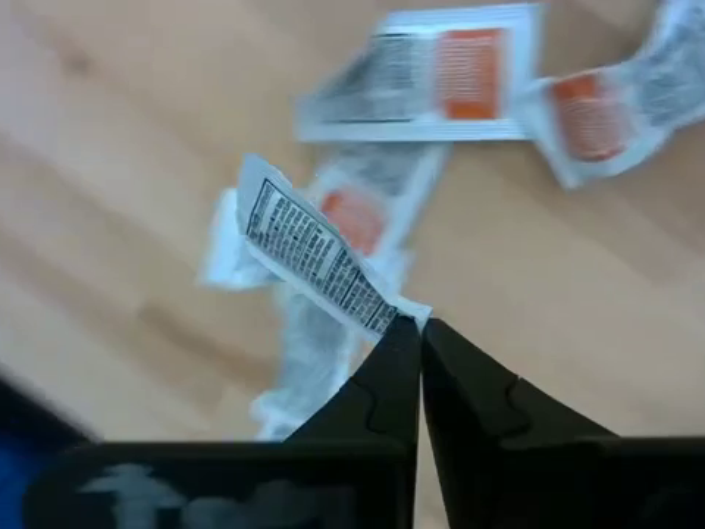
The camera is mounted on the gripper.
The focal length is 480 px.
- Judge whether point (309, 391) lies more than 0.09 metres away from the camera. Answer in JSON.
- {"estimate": true}
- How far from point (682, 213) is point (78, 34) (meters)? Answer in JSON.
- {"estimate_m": 0.183}
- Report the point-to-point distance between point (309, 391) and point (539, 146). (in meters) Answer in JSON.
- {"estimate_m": 0.119}
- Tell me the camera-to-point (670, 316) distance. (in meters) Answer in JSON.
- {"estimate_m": 0.127}
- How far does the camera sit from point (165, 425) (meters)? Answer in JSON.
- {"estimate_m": 0.231}
